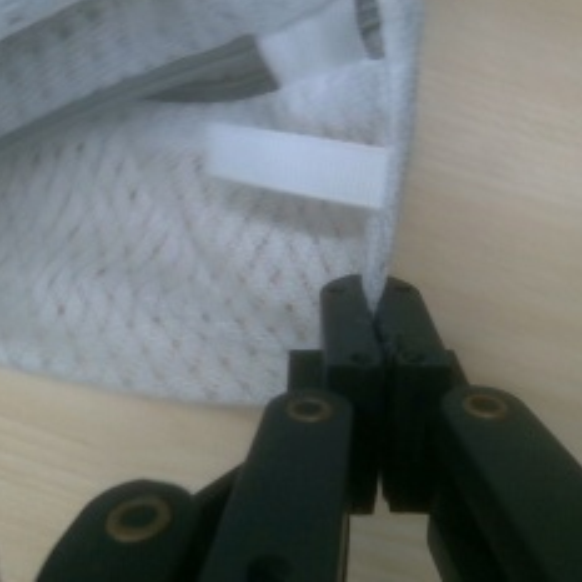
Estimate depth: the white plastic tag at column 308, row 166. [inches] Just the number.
5.1
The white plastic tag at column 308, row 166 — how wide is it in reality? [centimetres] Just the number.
1.4
